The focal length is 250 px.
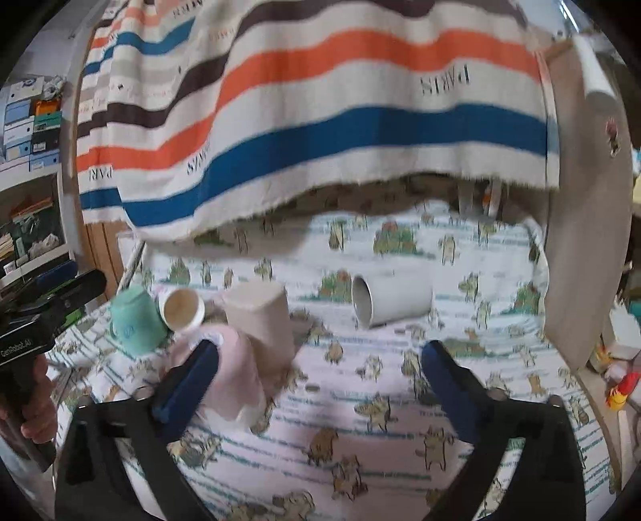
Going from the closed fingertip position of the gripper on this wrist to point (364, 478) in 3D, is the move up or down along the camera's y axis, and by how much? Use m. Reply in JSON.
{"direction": "down", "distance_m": 0.141}

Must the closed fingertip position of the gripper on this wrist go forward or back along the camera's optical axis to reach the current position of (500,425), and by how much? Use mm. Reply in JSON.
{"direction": "back", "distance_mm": 82}

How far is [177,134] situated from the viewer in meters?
0.402

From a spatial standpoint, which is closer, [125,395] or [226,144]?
[125,395]

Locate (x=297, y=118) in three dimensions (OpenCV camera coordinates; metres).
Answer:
(-0.036, -0.237, 0.331)

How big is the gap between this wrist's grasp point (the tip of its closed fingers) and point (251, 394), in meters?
0.128

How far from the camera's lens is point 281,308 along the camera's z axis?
277 millimetres

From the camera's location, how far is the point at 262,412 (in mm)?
222

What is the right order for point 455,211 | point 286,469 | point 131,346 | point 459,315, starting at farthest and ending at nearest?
point 455,211, point 459,315, point 131,346, point 286,469

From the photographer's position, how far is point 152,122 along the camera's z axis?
0.430 metres

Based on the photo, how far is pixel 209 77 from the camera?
13.41 inches

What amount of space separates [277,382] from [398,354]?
0.161 m

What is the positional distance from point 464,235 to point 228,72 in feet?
1.591

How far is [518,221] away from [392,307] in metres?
0.303

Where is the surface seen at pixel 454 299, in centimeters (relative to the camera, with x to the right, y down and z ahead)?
(23.8, 5.2, 39.2)

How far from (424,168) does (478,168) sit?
4.33 inches

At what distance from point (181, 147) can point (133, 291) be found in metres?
0.315

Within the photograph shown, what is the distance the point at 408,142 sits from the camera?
339 mm

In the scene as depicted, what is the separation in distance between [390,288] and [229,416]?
0.263 m

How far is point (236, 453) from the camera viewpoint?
17.7 centimetres

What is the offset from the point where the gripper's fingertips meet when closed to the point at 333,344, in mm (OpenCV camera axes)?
(17, 67, 209)

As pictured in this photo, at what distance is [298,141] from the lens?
344mm

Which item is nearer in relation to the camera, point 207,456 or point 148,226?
point 207,456

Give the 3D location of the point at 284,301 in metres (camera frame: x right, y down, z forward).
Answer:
(-0.042, 0.036, 0.283)

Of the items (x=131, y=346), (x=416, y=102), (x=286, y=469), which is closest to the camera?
(x=286, y=469)

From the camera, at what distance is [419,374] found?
0.874 ft

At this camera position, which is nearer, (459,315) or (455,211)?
(459,315)
